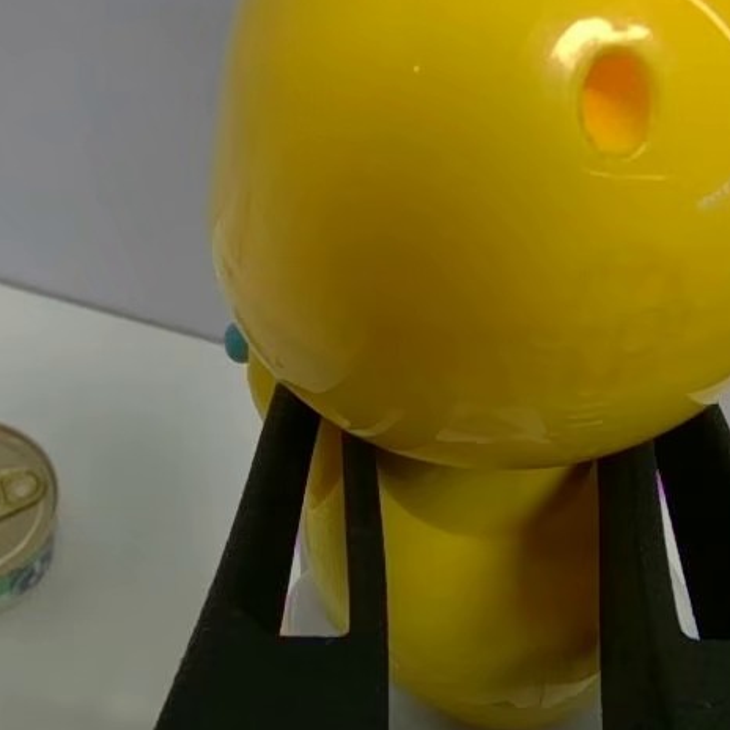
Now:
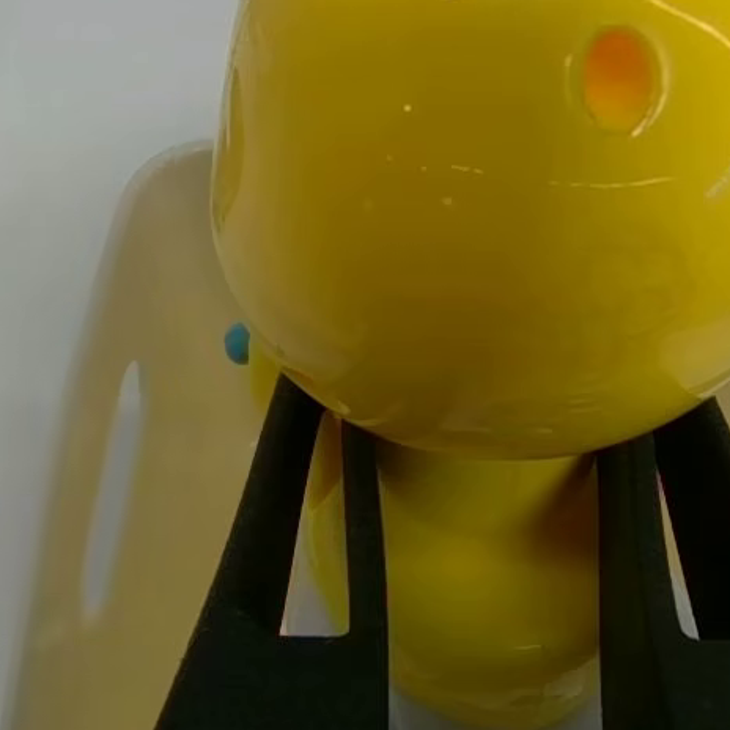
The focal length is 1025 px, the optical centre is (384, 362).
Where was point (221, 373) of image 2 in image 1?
hidden
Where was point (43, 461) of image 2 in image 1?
out of view
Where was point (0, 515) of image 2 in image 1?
out of view
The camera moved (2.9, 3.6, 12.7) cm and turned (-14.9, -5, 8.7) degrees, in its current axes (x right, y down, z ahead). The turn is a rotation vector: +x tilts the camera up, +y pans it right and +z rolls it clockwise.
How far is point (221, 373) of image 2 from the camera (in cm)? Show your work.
In image 1: hidden, so can't triangulate
Estimated depth: about 28.4 cm
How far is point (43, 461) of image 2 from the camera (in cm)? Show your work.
In image 1: out of view, so can't triangulate
Estimated depth: about 27.2 cm
